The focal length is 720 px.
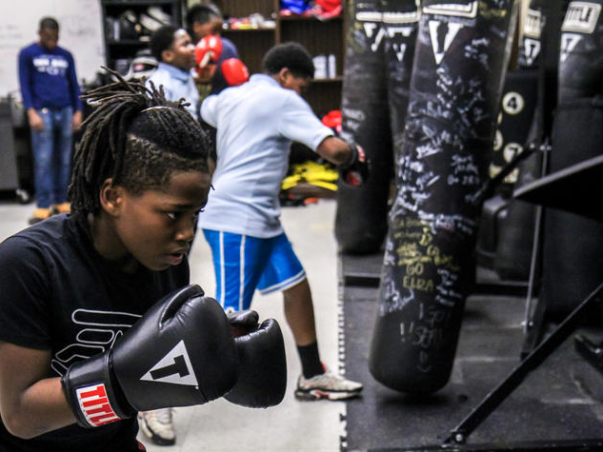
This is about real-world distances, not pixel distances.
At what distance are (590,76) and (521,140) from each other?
0.85m

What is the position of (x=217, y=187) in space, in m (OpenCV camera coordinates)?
(-0.30, -0.13, 2.54)

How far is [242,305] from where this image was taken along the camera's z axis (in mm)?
2548

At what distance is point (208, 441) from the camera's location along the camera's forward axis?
245 cm

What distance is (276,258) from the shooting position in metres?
2.62

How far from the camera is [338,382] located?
277 centimetres

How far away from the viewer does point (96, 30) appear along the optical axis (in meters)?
7.37

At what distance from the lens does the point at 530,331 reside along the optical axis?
315 cm

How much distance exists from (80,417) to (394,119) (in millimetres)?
3204

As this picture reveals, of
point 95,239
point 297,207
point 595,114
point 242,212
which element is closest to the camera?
point 95,239

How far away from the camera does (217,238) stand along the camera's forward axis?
2.51 metres

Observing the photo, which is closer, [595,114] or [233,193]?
[233,193]

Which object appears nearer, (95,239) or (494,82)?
(95,239)

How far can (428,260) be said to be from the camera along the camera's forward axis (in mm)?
2582

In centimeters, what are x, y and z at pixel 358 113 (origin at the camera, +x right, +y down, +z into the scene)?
(36, -71, 458)

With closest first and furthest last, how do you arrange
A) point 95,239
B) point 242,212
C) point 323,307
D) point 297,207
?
point 95,239 < point 242,212 < point 323,307 < point 297,207

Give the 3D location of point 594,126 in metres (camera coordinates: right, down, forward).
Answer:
(1.30, -0.44, 3.20)

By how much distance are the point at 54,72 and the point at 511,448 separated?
4935 mm

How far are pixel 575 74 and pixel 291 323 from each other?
190 centimetres

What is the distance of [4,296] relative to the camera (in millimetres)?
1054

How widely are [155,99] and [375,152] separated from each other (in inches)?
135

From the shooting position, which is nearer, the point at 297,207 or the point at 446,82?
the point at 446,82

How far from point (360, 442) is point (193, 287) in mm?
1430
